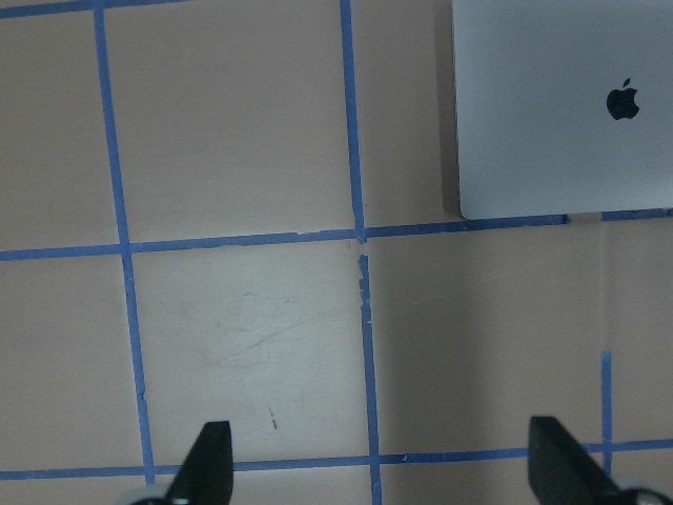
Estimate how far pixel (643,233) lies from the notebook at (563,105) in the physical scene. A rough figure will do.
roughly 0.15 meters
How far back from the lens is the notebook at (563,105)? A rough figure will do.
roughly 0.46 meters
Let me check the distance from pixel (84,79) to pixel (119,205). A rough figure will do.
roughly 0.13 meters
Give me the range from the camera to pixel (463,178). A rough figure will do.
roughly 0.47 meters
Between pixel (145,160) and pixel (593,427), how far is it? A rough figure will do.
roughly 0.53 meters
